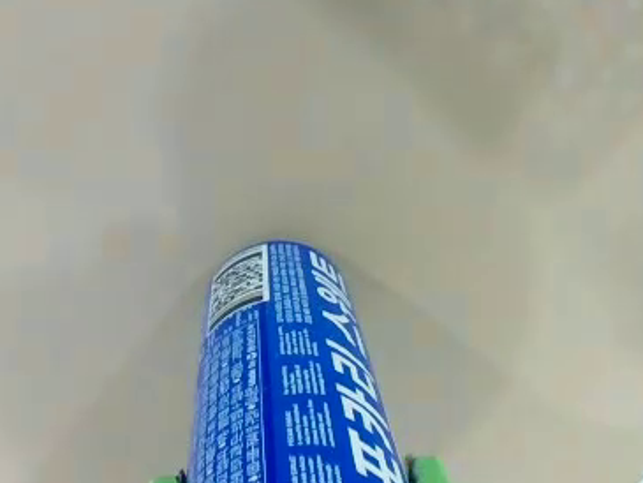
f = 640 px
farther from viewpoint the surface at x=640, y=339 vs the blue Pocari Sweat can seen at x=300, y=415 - the surface at x=640, y=339
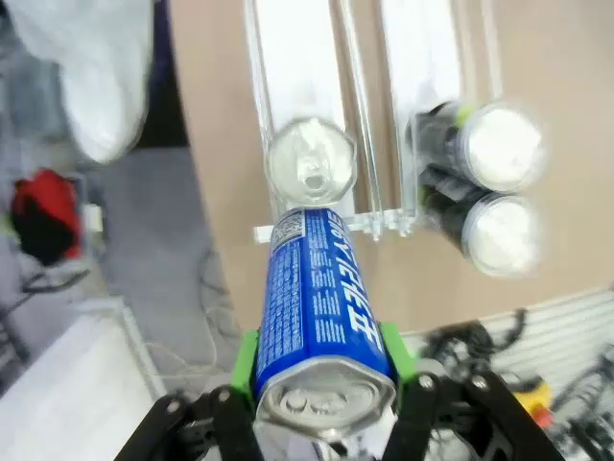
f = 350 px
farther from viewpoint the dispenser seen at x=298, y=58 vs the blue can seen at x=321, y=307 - the dispenser
